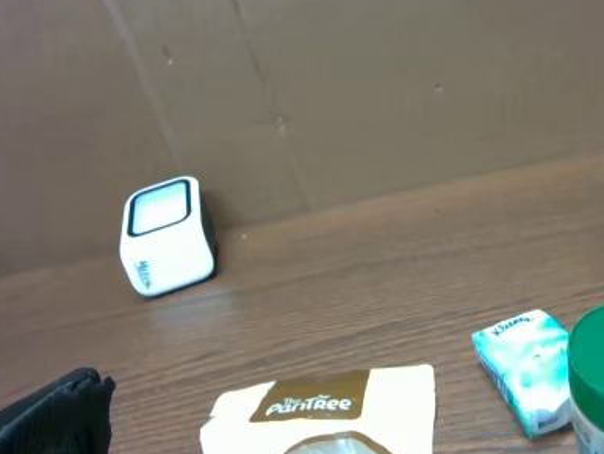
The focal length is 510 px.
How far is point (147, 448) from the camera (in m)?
0.355
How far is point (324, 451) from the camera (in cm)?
27.6
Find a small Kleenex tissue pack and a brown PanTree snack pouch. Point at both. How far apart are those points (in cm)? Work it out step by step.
Small Kleenex tissue pack: pixel (523, 345), depth ~ 31.2 cm
Brown PanTree snack pouch: pixel (327, 434), depth ~ 28.7 cm
Gap in the image plane ~ 12.6 cm
Depth gap = 31.2 - 28.7 = 2.5 cm
Straight-line distance = sqrt(gap in the image plane**2 + depth gap**2) = sqrt(12.6**2 + 2.5**2) = 12.8 cm
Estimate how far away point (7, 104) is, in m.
0.624
